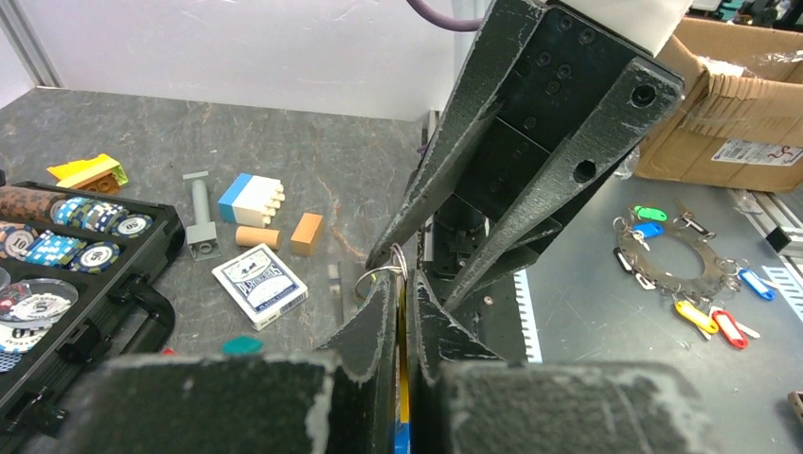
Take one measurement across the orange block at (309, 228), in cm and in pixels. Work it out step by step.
Real size ~ 5.6 cm
Endpoints: (298, 254), (316, 213)
Size in the image = sqrt((316 - 298)**2 + (254 - 213)**2) = 45 px
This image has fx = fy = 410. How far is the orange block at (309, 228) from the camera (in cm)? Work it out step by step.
Depth = focal length * real size / size in the image = 410 * 5.6 / 45 = 51.0 cm
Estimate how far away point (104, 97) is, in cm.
71.8
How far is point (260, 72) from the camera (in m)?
0.743
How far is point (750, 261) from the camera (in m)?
0.560
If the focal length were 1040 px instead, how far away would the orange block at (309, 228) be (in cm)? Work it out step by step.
Depth = focal length * real size / size in the image = 1040 * 5.6 / 45 = 129.4 cm
